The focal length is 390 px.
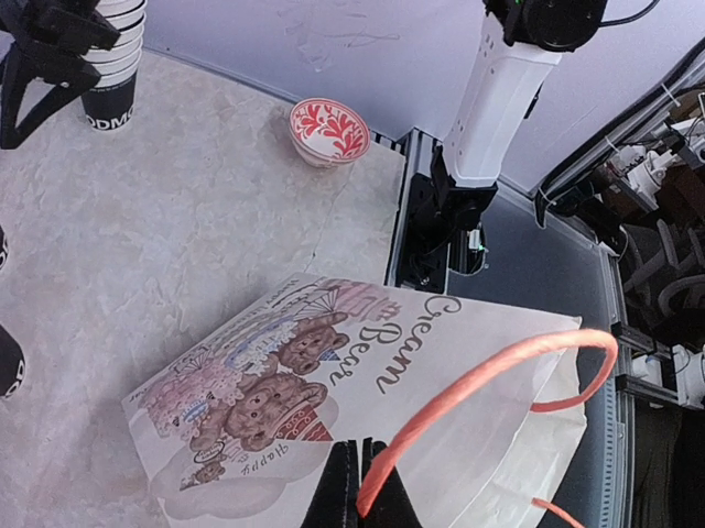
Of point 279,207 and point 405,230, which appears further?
point 405,230

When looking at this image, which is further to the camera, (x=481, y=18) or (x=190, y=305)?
(x=481, y=18)

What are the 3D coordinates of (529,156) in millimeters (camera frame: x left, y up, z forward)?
(-329, 202, 661)

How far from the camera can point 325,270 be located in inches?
18.42

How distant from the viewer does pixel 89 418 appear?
292mm

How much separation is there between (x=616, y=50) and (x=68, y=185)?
30.99 inches

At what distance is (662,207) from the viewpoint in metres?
2.005

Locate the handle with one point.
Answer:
(485, 374)

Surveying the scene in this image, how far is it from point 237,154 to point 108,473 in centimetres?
41.1

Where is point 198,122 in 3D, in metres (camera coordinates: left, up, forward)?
(0.216, 0.198, 0.490)

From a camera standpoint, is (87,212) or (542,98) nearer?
(87,212)

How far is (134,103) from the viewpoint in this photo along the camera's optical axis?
0.460 m

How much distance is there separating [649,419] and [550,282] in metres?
0.429

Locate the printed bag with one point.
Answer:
(329, 363)

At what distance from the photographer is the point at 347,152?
0.537 metres

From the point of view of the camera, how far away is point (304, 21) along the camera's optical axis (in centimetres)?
52.6

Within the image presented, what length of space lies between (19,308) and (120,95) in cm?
26.9

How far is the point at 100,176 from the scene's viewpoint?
1.303 feet

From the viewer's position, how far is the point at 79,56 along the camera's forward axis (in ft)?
0.538
